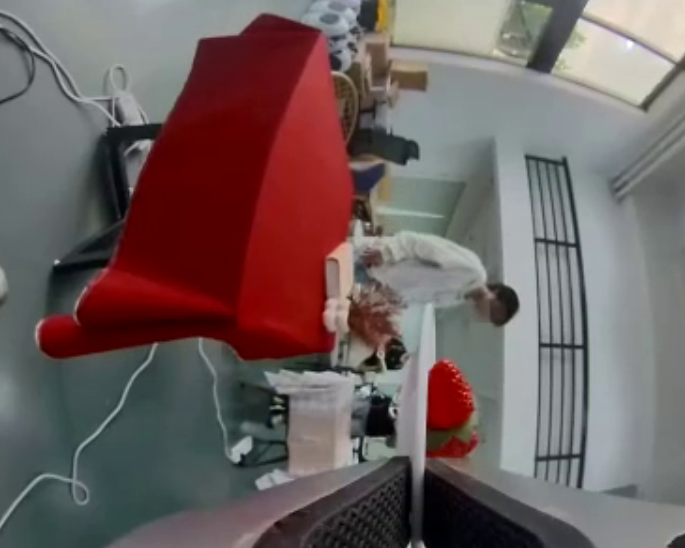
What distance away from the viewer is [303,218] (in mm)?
660

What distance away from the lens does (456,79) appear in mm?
3104

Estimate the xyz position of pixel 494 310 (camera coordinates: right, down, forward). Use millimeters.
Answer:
(816, 185, 1379)

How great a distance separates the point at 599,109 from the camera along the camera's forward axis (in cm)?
266.3

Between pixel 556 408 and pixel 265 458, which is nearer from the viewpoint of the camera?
pixel 265 458

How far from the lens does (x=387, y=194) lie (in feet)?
18.028

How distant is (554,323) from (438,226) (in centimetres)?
402.6

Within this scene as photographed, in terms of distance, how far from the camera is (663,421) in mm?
2027

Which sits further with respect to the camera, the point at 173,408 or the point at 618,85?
the point at 618,85

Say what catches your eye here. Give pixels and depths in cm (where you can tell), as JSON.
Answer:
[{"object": "strawberry", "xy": [447, 400]}, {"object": "table", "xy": [235, 199], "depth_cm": 45.6}]

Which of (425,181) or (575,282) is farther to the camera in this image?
(425,181)

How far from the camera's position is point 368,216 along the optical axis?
5403mm

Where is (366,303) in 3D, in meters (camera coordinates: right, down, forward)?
(0.072, 0.086, 0.851)

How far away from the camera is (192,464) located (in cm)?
111.2

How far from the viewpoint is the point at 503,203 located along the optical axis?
3.475m

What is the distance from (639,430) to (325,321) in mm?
4787

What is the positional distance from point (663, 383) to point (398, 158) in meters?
4.777

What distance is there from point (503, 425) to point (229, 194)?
3.508 metres
